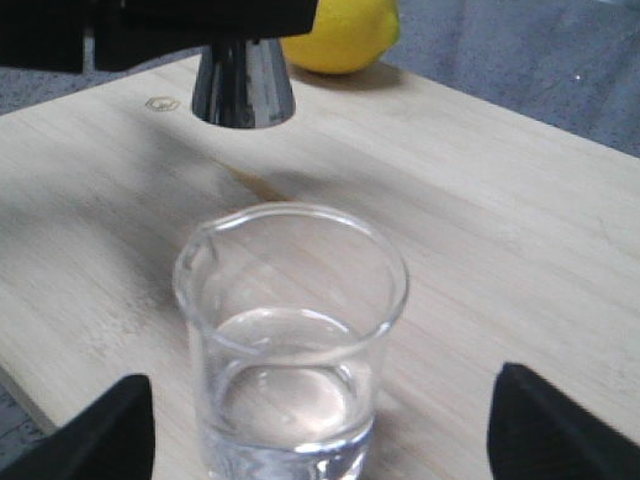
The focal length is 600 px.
Q1. Measured from the camera, is the spot at x=292, y=426 farther than the spot at x=70, y=351? True or false?
A1. False

Q2. What depth would a depth sensor at the camera report for the spot at x=94, y=413? (Unit: meters)
A2. 0.096 metres

Q3. Looking at this photo, what's the depth of the spot at x=333, y=310? (Unit: meters)
A3. 0.158 metres

Q4. how far is it the spot at x=521, y=306 to the spot at x=94, y=413
(Unit: meters)
A4. 0.151 metres

Q5. What's the z-distance of the spot at x=509, y=35 from the camera? (Unit: meters)
A5. 0.491 metres

